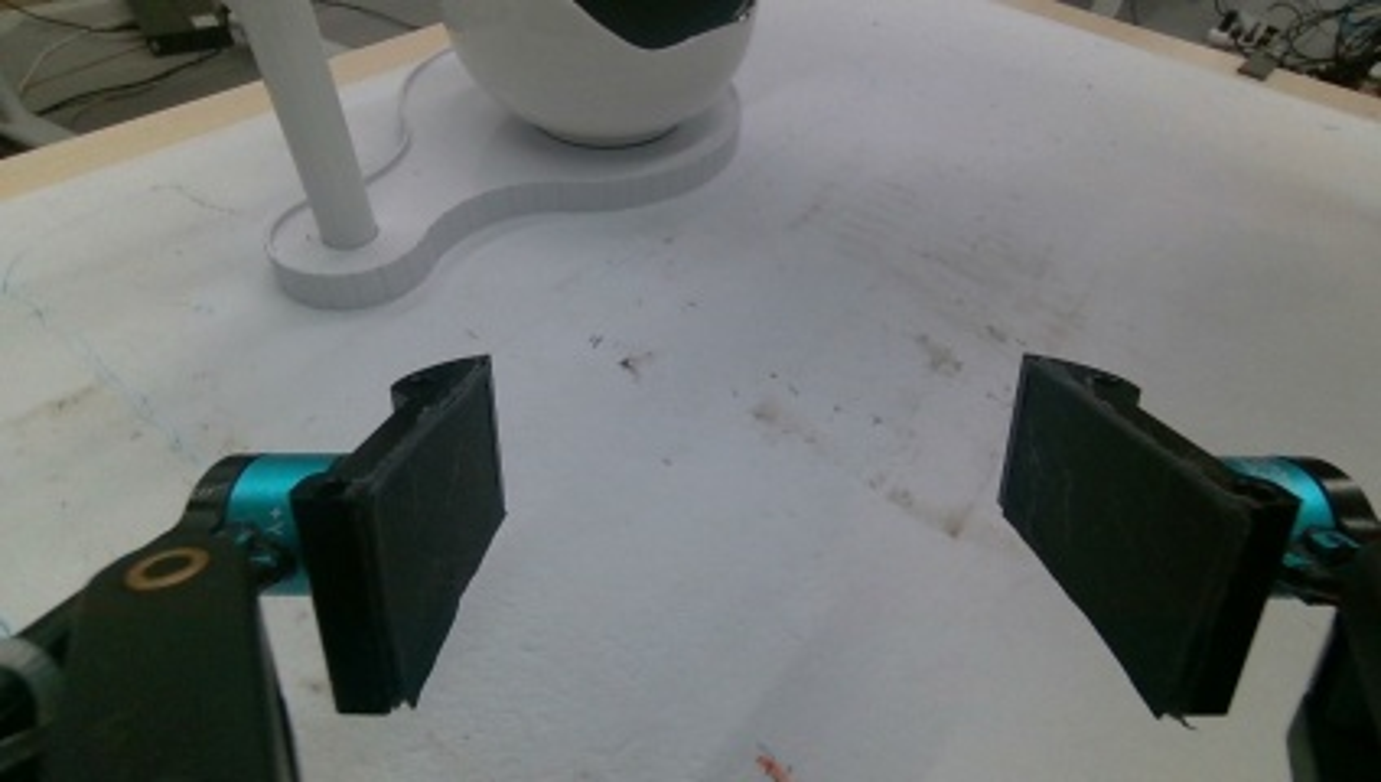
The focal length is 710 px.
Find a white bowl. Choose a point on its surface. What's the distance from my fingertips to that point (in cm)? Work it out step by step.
Where the fingertips would meet: at (751, 437), depth ~ 11.4 cm
White bowl: at (607, 89), depth ~ 27.9 cm
Forward = object depth - fingertip depth = 27.9 - 11.4 = 16.5 cm
Right of the fingertips ~ -4.3 cm
Down from the fingertips ~ -12.7 cm
Distance = sqrt(forward**2 + right**2 + down**2) = sqrt(16.5**2 + (-4.3)**2 + (-12.7)**2) = 21.3 cm
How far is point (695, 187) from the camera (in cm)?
32.8
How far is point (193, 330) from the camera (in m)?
0.244
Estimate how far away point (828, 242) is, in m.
0.309
